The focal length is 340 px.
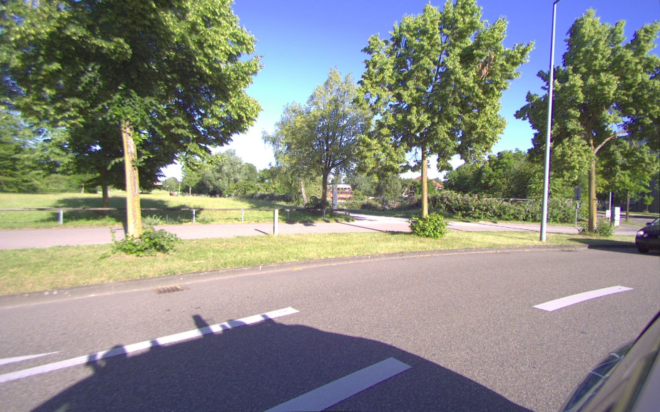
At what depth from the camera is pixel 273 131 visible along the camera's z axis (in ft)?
132

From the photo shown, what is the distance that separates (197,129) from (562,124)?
17.3 meters

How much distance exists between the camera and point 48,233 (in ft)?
34.1

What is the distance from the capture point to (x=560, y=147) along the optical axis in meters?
15.0

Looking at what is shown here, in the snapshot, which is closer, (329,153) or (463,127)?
(463,127)

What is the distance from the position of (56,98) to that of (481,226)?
18901 millimetres

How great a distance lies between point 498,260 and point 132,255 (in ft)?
28.9

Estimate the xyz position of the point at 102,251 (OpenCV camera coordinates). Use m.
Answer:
(-5.05, 1.08, 7.72)

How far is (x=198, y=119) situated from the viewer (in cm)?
1024

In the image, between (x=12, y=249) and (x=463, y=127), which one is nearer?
(x=12, y=249)

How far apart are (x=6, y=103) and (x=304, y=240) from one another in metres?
8.00

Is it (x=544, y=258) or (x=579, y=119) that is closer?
(x=544, y=258)

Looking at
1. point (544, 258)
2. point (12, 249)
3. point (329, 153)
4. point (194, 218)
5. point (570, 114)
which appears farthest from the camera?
point (329, 153)

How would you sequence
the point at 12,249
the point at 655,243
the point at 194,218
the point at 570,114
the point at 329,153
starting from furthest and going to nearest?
1. the point at 329,153
2. the point at 570,114
3. the point at 194,218
4. the point at 655,243
5. the point at 12,249

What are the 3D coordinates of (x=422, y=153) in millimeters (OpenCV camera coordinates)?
(3780, -1827, 13250)

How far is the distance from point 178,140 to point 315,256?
556 cm

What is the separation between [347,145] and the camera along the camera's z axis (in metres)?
18.4

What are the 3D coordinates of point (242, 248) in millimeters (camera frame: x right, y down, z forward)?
(-2256, 1215, 9229)

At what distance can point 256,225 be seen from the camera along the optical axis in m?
14.8

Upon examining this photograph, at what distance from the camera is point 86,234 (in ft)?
34.6

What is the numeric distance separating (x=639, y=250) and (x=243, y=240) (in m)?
13.9

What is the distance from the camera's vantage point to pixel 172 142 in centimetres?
981

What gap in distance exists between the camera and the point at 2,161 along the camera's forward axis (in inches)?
1156
